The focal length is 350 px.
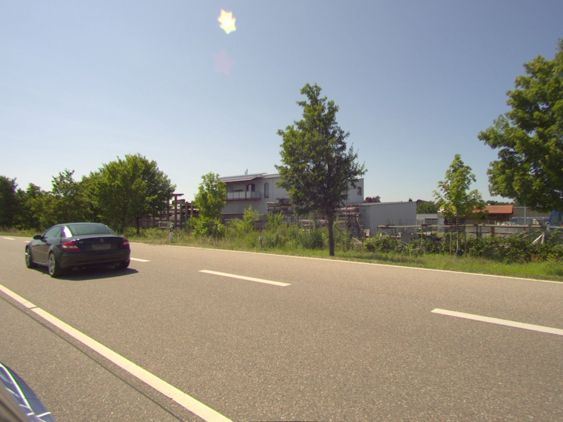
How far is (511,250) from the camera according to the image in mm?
18097

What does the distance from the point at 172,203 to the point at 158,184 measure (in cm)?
834

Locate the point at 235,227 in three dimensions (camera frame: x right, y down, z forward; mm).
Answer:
(-3983, 1411, 30529)

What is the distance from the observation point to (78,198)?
119ft

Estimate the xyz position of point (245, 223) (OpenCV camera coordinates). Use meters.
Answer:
(-3.37, 1.18, 33.11)

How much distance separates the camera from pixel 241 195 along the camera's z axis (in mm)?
57525

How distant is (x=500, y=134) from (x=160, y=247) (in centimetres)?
1090

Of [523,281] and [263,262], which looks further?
[263,262]

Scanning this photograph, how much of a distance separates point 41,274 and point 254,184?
166 ft

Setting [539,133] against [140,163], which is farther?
[140,163]

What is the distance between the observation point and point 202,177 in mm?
24297

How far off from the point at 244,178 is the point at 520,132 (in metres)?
52.4

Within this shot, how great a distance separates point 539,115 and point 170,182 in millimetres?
33415

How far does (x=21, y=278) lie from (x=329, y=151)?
493 inches

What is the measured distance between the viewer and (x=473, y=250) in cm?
1901

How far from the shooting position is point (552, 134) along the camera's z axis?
10040mm

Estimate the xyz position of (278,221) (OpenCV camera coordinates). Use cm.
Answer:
(-21, 89, 3117)

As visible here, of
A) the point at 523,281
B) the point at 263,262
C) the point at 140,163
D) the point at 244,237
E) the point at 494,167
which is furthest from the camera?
the point at 140,163

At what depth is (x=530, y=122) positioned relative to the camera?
34.7 ft

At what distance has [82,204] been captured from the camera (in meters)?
35.3

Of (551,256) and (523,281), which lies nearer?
(523,281)

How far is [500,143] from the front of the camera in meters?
11.6

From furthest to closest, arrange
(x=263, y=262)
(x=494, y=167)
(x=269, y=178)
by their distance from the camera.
(x=269, y=178) → (x=494, y=167) → (x=263, y=262)
